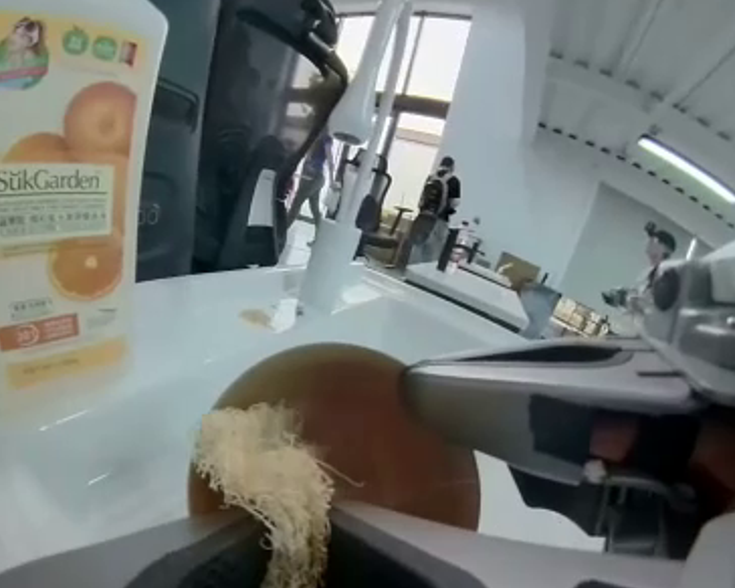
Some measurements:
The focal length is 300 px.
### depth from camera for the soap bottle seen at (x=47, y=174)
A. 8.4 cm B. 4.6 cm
A

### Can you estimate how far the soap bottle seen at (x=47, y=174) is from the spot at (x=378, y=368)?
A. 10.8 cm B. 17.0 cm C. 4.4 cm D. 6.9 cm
B

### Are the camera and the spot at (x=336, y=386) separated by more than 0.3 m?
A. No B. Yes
A

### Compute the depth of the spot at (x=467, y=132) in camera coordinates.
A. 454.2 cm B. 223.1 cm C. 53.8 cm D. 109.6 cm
A

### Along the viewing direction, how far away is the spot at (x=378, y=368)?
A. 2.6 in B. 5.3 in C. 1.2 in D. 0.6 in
B

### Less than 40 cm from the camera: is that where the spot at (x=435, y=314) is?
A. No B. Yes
A

